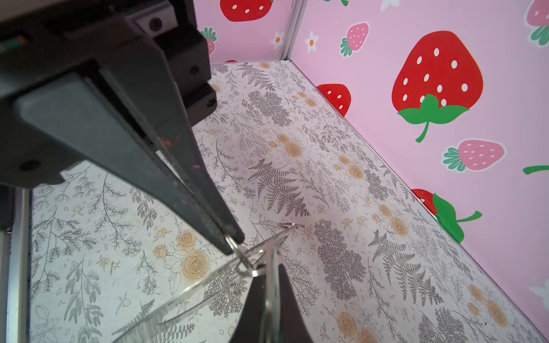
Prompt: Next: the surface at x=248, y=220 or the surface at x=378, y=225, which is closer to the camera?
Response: the surface at x=248, y=220

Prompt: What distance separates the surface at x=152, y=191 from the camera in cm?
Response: 6.7 cm

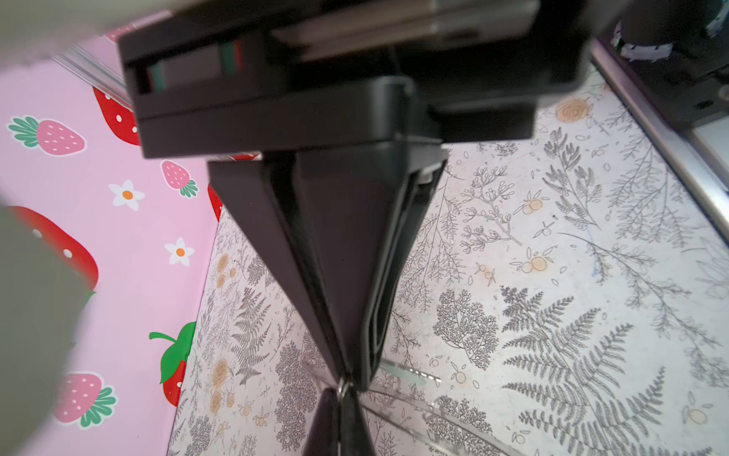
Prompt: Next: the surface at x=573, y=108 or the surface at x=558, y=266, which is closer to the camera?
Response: the surface at x=558, y=266

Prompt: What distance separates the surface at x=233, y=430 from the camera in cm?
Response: 39.2 cm

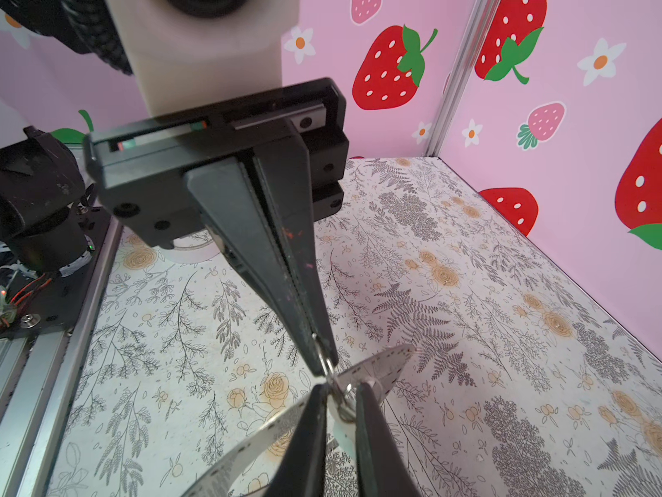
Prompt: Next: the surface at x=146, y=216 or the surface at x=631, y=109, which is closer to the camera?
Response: the surface at x=146, y=216

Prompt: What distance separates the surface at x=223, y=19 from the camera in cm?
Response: 5.7 cm

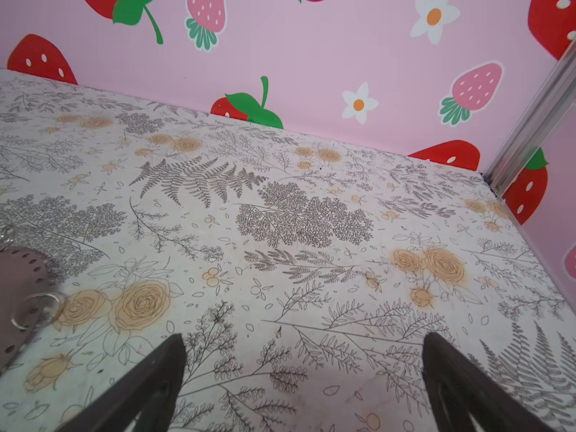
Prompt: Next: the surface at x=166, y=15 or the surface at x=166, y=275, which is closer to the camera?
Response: the surface at x=166, y=275

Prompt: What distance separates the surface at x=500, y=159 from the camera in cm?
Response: 39.8 cm

